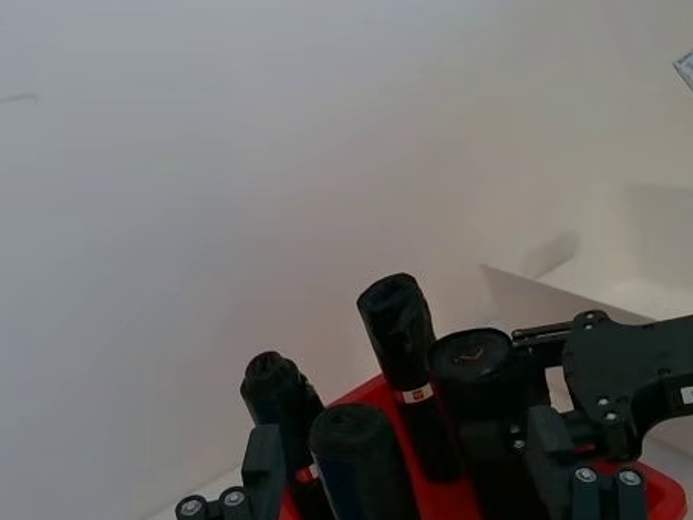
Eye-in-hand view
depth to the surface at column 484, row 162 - 0.599m
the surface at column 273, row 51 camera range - 0.489m
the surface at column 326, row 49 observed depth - 0.507m
